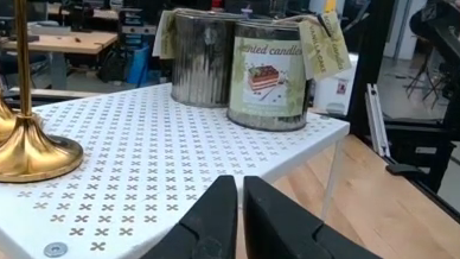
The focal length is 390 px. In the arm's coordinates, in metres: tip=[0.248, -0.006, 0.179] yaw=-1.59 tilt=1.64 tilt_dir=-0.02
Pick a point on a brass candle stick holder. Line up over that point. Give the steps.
Brass candle stick holder: at (32, 157)
Spot straight below the gripper: below the image
Gap right in the image ≈ -0.108 m
Gap up in the image ≈ 0.111 m
Image right, in the arm's axes = (cos(yaw), sin(yaw)) = (cos(-1.59), sin(-1.59)) = (-0.019, -1.000)
Image up, in the arm's axes = (-sin(yaw), cos(yaw)) = (1.000, -0.019)
Move = gap right * image right + gap up * image up = -0.108 * (-0.019, -1.000) + 0.111 * (1.000, -0.019) = (0.113, 0.106) m
Goal = tip + move = (0.248, -0.006) + (0.113, 0.106) = (0.361, 0.100) m
Distance to move = sqrt(0.113^2 + 0.106^2) = 0.155 m
Lined up to begin with (within 0.02 m)? 0.155 >= 0.02, so no
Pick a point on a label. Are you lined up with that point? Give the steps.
Label: at (269, 68)
Spot straight below the gripper: below the image
Gap right in the image ≈ 0.043 m
Gap up in the image ≈ 0.224 m
Image right, in the arm's axes = (cos(yaw), sin(yaw)) = (cos(-1.59), sin(-1.59)) = (-0.019, -1.000)
Image up, in the arm's axes = (-sin(yaw), cos(yaw)) = (1.000, -0.019)
Move = gap right * image right + gap up * image up = 0.043 * (-0.019, -1.000) + 0.224 * (1.000, -0.019) = (0.223, -0.047) m
Goal = tip + move = (0.248, -0.006) + (0.223, -0.047) = (0.471, -0.053) m
Distance to move = sqrt(0.223^2 + (-0.047)^2) = 0.228 m
Lined up (within 0.02 m)? 0.228 >= 0.02, so no
